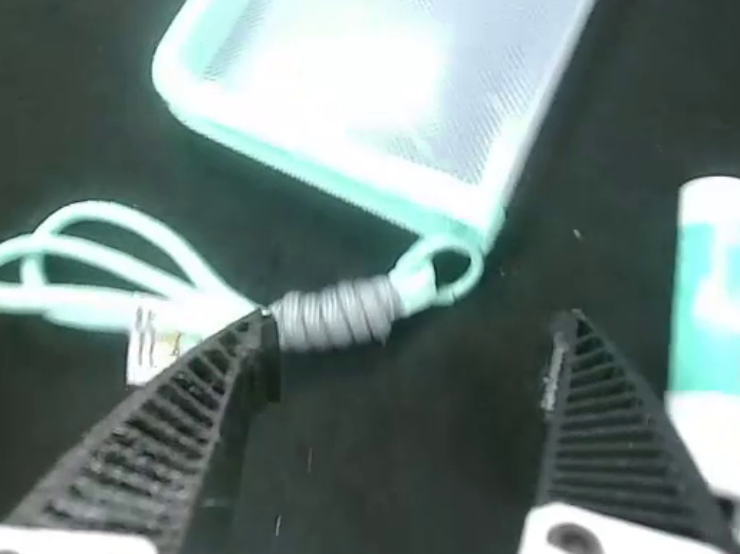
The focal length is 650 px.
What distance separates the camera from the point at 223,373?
4.43 inches

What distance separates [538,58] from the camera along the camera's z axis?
21.4 cm

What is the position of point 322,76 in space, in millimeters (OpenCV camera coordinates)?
(-16, -68, 218)

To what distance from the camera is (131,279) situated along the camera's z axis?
0.200 meters

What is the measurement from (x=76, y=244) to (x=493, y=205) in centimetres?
12.9

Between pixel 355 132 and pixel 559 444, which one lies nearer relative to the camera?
pixel 559 444

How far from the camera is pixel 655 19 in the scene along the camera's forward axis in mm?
221

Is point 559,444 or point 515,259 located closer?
point 559,444

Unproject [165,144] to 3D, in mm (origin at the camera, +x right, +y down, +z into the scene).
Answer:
(-70, -46, 219)

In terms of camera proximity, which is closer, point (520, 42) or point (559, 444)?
point (559, 444)

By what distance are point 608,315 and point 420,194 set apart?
0.065 meters

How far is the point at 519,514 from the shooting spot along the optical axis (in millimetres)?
177

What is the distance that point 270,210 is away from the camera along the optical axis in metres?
0.210

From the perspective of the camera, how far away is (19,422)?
196 mm

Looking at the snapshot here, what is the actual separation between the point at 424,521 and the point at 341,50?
15.1 centimetres

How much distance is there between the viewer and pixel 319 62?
21.9cm

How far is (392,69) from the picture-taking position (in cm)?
21.7

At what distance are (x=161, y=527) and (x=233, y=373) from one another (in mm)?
33

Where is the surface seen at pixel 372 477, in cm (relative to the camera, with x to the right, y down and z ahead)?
(0.1, 5.5, 18.3)

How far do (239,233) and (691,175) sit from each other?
140mm

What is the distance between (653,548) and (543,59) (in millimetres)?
171
